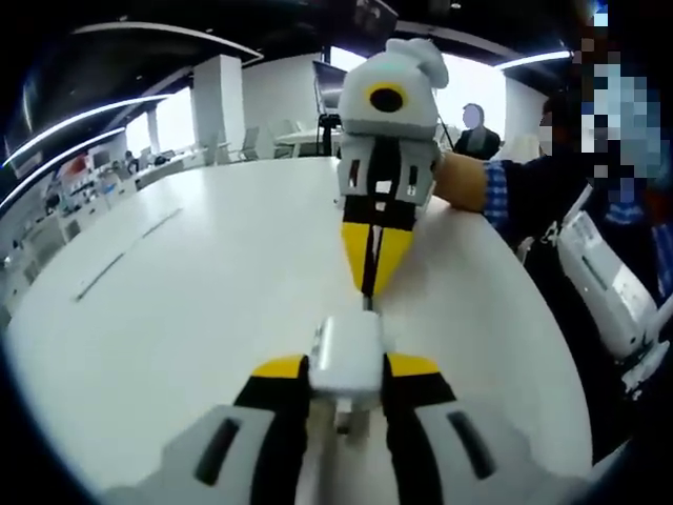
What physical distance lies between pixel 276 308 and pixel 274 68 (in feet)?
17.348

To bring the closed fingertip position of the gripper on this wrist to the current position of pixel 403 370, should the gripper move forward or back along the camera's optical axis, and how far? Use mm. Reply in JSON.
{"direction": "back", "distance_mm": 42}

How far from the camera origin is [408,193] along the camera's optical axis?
15.7 centimetres

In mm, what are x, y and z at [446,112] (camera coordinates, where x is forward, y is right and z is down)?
(3265, 2038, -2668)

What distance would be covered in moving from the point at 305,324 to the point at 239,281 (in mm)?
84

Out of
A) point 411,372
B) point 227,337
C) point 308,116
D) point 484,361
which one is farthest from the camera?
point 308,116

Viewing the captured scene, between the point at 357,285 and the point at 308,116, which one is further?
the point at 308,116

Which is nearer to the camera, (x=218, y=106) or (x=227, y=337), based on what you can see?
(x=227, y=337)

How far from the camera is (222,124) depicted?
10.741 feet

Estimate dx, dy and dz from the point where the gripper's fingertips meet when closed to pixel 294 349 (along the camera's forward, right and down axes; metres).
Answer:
(0.010, -0.027, 0.014)

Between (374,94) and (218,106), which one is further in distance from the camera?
(218,106)

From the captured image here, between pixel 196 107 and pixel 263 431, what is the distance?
513.9cm

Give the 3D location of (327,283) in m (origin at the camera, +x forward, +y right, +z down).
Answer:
(0.189, -0.011, 0.027)

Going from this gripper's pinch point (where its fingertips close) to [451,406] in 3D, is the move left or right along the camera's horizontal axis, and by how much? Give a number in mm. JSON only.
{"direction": "right", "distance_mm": 39}

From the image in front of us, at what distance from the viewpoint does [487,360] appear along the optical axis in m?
0.113

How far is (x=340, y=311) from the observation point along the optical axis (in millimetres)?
162

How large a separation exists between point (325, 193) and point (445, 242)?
23.0 centimetres

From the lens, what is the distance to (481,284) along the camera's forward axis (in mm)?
176

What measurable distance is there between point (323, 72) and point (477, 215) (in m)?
0.794

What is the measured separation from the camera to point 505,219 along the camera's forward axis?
273 millimetres

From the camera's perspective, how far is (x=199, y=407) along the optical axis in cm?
9.0

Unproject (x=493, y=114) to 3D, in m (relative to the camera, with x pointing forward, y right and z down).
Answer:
(3.041, 3.143, -2.806)

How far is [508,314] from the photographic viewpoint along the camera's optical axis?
0.143 meters

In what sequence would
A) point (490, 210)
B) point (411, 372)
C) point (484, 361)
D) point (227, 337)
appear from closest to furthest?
1. point (411, 372)
2. point (484, 361)
3. point (227, 337)
4. point (490, 210)

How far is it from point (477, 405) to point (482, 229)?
0.807ft

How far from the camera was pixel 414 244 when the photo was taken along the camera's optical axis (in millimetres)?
236

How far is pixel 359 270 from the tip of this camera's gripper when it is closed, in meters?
0.051
